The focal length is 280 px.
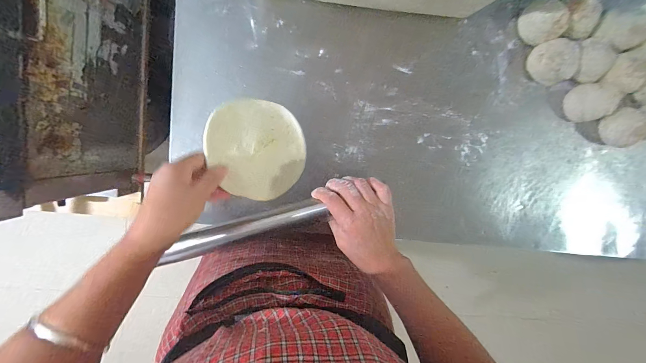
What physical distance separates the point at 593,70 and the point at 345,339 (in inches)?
20.94

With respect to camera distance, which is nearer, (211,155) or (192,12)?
(211,155)

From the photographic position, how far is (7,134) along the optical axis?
377 mm

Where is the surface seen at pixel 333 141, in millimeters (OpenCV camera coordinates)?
(17, -64, 441)

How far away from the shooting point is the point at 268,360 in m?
0.167

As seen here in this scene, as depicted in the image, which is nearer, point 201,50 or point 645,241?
point 201,50

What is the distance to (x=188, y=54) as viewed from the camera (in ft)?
1.302

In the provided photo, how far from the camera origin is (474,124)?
0.454 metres

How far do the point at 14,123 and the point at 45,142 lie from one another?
0.163 feet

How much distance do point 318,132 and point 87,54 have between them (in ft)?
1.454

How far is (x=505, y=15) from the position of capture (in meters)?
0.433

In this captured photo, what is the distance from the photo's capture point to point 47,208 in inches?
26.59

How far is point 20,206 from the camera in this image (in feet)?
1.330

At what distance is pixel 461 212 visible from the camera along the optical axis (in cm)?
47.2

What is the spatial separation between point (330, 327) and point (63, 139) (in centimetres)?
53.6

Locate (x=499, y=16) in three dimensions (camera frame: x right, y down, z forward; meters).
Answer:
(0.275, -0.257, 0.434)

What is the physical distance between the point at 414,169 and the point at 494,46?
232 millimetres

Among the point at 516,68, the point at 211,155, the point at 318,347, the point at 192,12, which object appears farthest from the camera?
the point at 516,68

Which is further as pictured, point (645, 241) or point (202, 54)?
point (645, 241)

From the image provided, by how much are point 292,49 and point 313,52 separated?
0.103 feet

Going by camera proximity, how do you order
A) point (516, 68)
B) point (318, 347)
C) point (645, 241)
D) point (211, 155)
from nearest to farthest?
point (318, 347) → point (211, 155) → point (516, 68) → point (645, 241)

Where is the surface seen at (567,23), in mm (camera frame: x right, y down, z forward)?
(354, -229, 404)

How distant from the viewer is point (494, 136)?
1.500ft
